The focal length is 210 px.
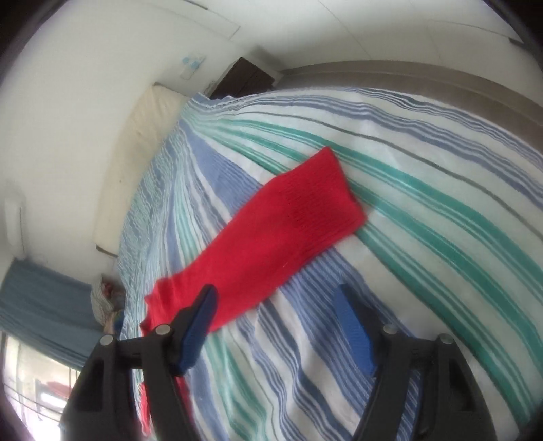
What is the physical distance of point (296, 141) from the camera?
17.3 cm

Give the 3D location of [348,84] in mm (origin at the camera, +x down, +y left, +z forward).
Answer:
(-780, -389, 838)

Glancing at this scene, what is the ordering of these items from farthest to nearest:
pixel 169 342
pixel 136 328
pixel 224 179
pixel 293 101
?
pixel 136 328, pixel 224 179, pixel 293 101, pixel 169 342

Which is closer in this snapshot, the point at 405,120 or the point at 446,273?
the point at 446,273

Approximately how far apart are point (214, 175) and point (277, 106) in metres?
0.143

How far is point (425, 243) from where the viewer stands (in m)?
0.082

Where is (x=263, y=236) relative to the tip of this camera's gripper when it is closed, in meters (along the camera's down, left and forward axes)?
(-0.034, 0.009, 0.042)

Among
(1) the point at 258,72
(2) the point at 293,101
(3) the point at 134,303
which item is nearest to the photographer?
(2) the point at 293,101

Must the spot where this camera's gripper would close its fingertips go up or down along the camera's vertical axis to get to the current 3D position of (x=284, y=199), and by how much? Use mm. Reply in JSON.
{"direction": "up", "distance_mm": 62}

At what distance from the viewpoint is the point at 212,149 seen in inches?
13.82

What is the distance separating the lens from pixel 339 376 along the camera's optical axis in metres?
0.091

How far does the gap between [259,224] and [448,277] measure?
147 millimetres

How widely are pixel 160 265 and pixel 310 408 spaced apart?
47.7 cm

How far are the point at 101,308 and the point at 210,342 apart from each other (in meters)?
2.537

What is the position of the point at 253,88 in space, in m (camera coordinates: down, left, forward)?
(-1.045, 0.143, 1.230)

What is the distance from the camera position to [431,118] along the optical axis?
0.088 meters

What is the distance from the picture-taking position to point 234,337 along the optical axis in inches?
6.98

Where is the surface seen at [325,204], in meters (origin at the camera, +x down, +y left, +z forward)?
(-0.019, -0.034, 0.132)

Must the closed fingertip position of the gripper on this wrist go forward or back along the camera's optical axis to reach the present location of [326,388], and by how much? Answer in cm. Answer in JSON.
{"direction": "back", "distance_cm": 3.6}

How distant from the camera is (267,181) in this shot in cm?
19.0

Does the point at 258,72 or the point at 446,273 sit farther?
the point at 258,72

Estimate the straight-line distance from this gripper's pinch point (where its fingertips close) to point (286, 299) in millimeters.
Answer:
18

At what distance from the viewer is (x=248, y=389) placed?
0.141 meters

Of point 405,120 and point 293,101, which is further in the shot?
point 293,101

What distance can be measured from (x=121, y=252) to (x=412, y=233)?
2087mm

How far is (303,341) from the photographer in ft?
0.389

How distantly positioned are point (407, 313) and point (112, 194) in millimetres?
2009
